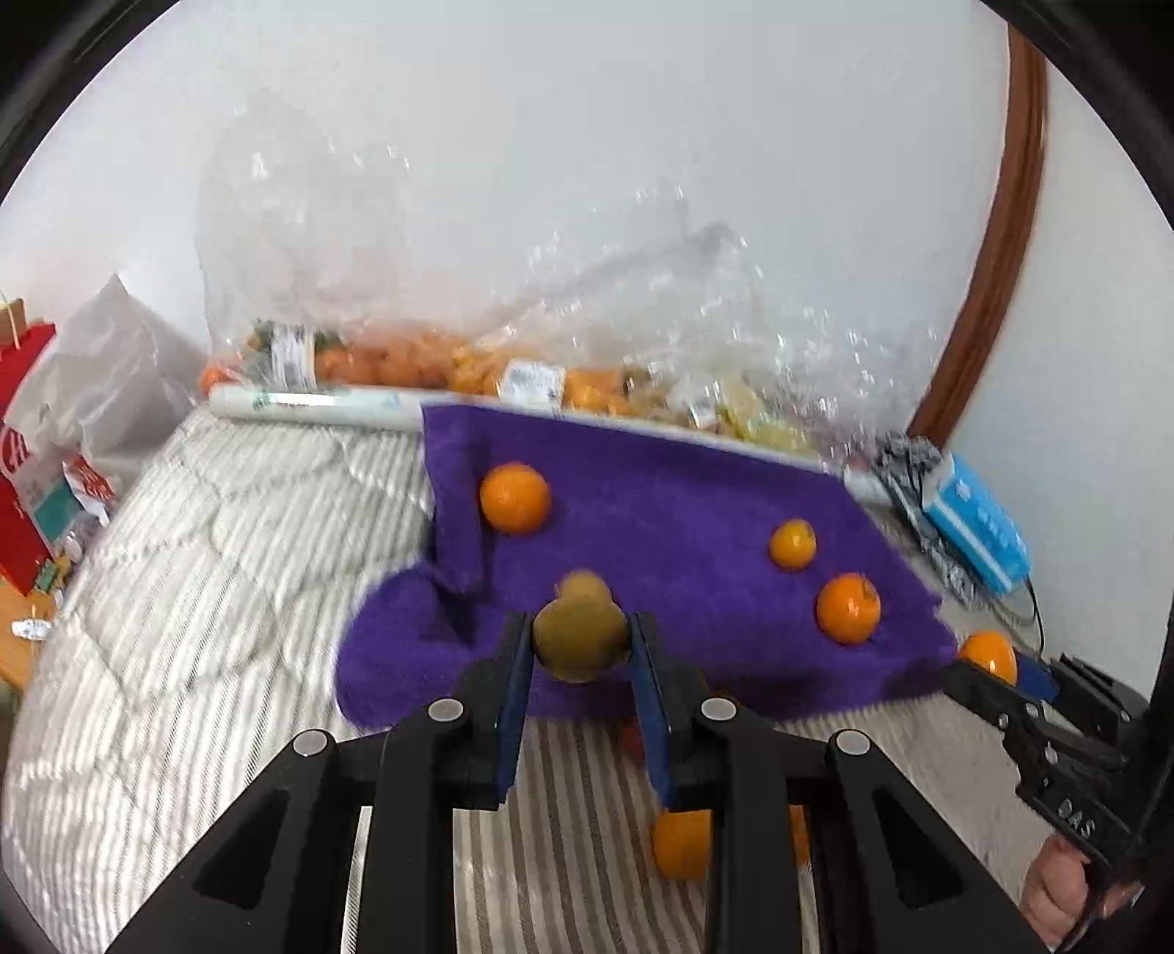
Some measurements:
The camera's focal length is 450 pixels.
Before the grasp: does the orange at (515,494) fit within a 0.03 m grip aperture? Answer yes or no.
no
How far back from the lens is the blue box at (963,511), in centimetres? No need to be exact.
Roughly 34 cm from the viewpoint.
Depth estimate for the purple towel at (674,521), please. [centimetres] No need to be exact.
I'd say 31 cm.
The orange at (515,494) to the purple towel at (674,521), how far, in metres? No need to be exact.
About 0.12 m apart.
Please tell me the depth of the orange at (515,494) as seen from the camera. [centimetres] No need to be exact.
Somewhere near 25 cm.
